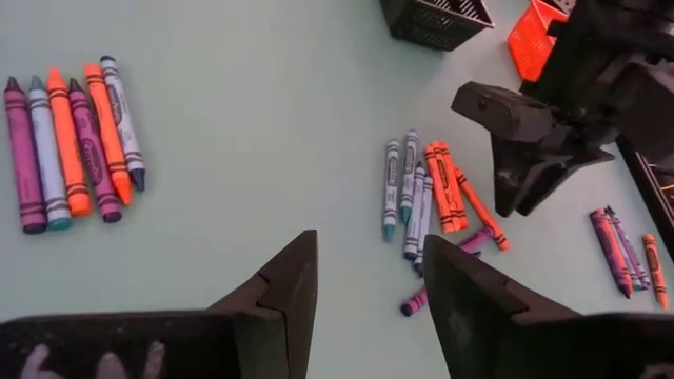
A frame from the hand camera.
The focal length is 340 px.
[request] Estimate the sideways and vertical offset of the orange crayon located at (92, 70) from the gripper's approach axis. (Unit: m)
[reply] 0.162 meters to the left and 0.052 meters up
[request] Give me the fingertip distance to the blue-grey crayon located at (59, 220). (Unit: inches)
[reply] 6.3 inches
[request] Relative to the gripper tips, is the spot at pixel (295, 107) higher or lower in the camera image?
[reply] higher
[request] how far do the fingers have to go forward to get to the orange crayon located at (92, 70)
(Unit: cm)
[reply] 11.9 centimeters
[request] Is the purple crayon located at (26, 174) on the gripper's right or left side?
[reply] left
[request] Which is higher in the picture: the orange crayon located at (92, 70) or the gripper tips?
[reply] the orange crayon located at (92, 70)
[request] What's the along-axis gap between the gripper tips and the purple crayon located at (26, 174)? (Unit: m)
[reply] 0.064 meters
